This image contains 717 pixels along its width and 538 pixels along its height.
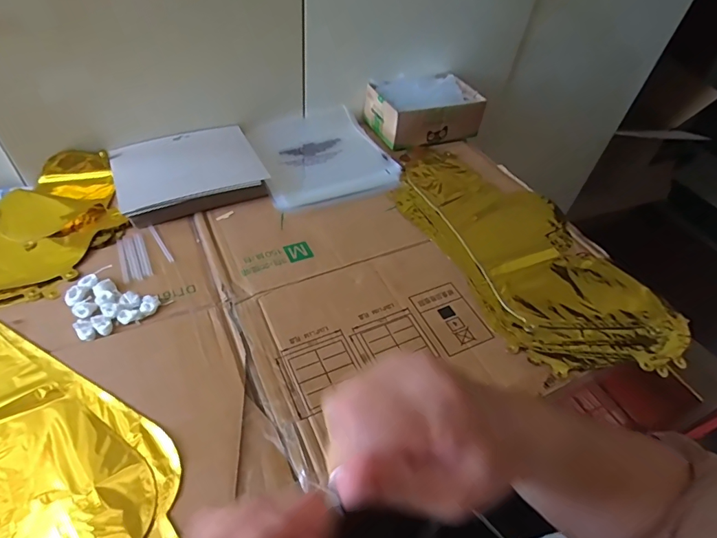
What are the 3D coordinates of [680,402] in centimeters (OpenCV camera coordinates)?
(62.9, 26.0, 86.4)

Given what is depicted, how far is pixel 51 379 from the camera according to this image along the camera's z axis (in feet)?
1.36

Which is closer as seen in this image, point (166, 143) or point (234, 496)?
point (234, 496)

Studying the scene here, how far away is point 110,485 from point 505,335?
43.7 cm

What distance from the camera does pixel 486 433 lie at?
18.5 centimetres

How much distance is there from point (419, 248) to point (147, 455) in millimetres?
406

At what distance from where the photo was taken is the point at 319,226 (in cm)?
60.9

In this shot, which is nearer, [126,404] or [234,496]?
[234,496]

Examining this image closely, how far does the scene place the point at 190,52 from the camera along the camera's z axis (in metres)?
0.68

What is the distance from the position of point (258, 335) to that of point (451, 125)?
53.6 centimetres

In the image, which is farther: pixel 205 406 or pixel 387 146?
pixel 387 146

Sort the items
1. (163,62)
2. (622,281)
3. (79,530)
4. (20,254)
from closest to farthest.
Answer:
(79,530), (20,254), (622,281), (163,62)

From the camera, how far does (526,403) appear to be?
0.789ft

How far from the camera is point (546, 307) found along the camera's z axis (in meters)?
0.56

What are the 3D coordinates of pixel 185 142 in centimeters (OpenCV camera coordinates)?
(-28.7, -21.0, 68.8)

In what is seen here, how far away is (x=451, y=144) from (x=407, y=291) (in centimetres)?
39.4

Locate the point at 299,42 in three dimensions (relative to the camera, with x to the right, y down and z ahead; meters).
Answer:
(-0.099, -0.376, 0.702)

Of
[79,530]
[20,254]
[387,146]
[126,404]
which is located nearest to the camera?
[79,530]

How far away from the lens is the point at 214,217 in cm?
61.2

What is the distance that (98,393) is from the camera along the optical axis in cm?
41.3

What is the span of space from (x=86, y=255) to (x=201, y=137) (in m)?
0.28

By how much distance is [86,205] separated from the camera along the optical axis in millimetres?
601

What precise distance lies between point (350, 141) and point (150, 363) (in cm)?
50.9
